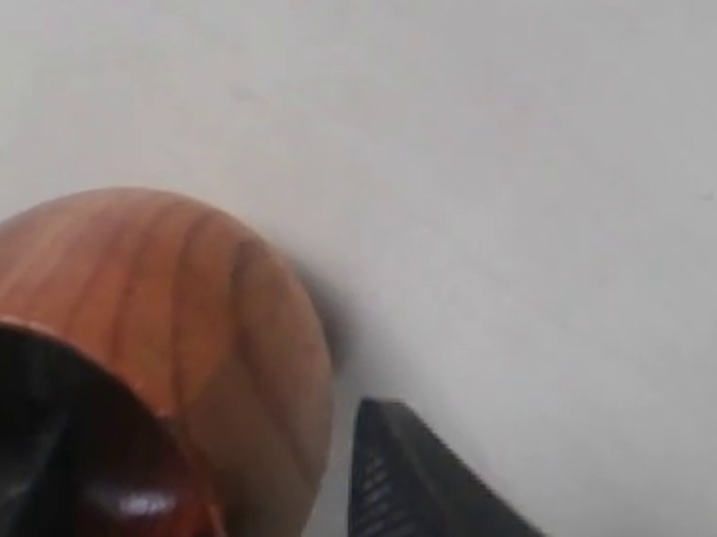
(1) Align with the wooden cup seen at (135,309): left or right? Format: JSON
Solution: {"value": "left"}
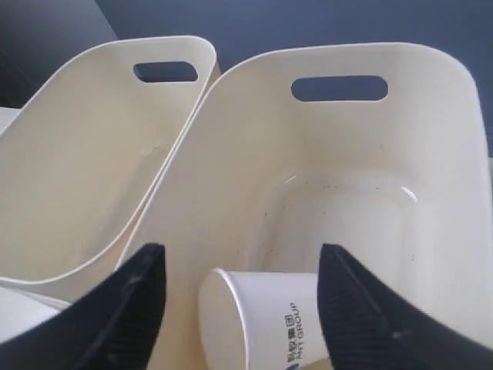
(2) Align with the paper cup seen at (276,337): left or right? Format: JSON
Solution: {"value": "right"}
